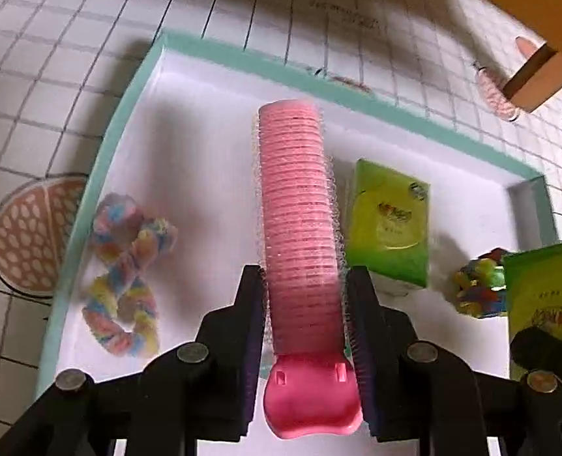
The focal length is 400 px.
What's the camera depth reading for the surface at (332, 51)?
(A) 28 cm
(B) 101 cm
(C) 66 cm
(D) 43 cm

A

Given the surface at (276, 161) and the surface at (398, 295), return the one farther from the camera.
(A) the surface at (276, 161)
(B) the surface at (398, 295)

B

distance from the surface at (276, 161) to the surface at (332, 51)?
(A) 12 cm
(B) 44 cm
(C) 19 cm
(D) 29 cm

C

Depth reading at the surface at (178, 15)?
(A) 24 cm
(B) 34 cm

A

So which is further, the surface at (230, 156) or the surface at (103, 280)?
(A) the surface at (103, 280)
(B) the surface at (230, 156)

B

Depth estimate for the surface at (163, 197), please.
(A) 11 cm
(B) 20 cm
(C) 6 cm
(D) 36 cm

B

